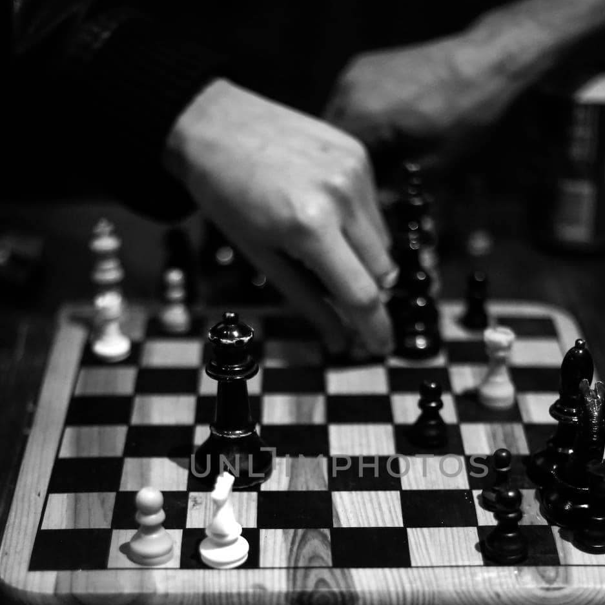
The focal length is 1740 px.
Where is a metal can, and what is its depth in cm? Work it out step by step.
Location: (588, 161)
Opposite edges: (573, 250), (602, 72)
Apparent size = √((602 - 573)² + (250 - 72)²) = 180 px
Actual size ≈ 11.9 cm
Depth = focal length × actual size / apparent size = 1740 × 11.9 / 180 = 115.0 cm
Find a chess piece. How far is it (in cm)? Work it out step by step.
Location: (232, 409)
Opposite edges: (228, 312), (237, 485)
Apparent size = √((237 - 228)² + (485 - 312)²) = 173 px
Actual size ≈ 8.9 cm
Depth = focal length × actual size / apparent size = 1740 × 8.9 / 173 = 89.5 cm
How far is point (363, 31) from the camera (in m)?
1.312
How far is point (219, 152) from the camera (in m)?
0.978
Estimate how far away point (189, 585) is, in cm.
81.3
